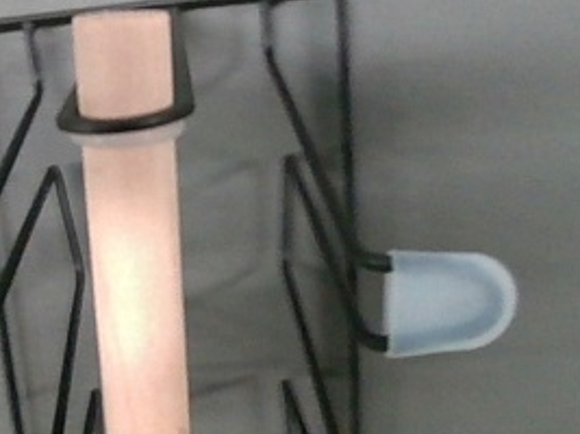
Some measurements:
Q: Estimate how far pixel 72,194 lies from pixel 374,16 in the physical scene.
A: 124 mm.
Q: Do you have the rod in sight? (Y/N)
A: Y.
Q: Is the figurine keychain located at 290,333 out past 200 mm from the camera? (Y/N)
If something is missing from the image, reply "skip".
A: skip
